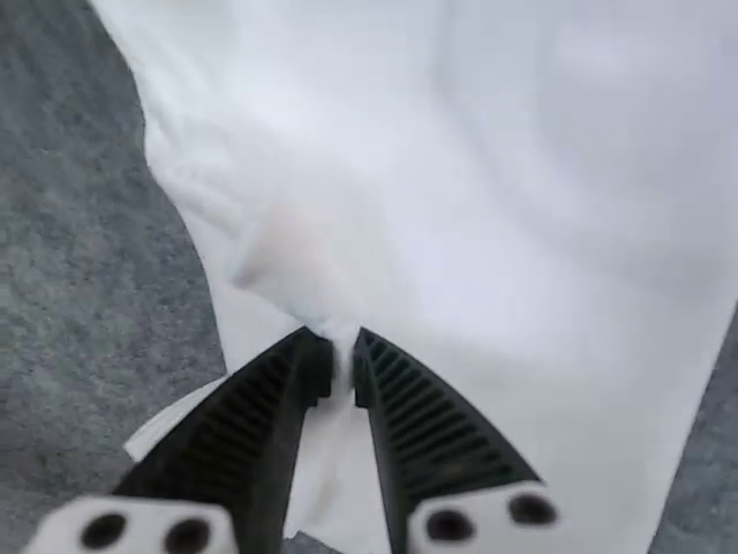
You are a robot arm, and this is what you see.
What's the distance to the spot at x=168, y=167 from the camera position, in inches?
5.3 inches

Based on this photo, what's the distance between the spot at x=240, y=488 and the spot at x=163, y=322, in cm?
9.6 centimetres

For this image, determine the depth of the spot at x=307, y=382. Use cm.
12.0 centimetres

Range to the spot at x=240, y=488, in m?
0.083 metres

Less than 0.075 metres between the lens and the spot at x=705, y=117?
No

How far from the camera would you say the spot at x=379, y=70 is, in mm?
119 millimetres

